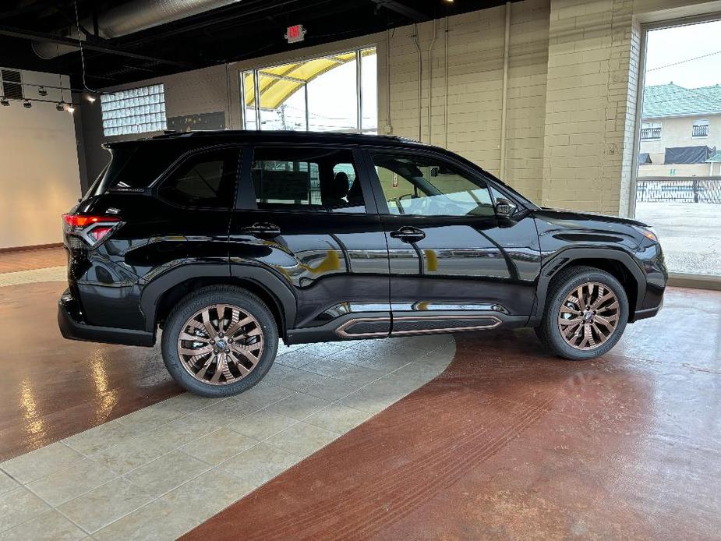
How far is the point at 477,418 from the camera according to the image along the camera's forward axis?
3139 millimetres

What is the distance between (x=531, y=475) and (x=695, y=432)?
1.13 meters

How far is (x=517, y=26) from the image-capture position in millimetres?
7777

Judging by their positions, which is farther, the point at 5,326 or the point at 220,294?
the point at 5,326

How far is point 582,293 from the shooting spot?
3.97 meters

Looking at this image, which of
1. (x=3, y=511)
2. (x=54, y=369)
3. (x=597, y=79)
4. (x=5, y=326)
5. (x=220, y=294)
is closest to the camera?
(x=3, y=511)

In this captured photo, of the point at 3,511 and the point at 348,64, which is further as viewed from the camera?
the point at 348,64

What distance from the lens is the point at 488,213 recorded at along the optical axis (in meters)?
3.72

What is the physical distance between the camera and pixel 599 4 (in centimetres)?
688

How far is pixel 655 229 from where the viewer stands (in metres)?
7.68

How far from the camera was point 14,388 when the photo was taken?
3.73 meters

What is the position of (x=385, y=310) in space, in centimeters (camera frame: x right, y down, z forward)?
(17, 27, 351)

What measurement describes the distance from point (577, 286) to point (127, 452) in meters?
3.22

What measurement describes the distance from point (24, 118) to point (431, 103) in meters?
9.18

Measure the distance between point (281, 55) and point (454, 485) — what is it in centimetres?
970

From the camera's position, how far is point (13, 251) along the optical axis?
460 inches

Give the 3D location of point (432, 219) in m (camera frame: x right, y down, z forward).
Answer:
(0.50, -0.35, 3.58)

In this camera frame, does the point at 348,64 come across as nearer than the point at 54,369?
No

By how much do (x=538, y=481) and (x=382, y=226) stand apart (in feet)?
5.82

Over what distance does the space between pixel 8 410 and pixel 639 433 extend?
385 centimetres

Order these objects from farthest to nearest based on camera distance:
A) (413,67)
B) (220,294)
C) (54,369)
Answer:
1. (413,67)
2. (54,369)
3. (220,294)

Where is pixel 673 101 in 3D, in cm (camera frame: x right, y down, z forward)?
(438, -237, 730)

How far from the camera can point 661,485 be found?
7.98 ft
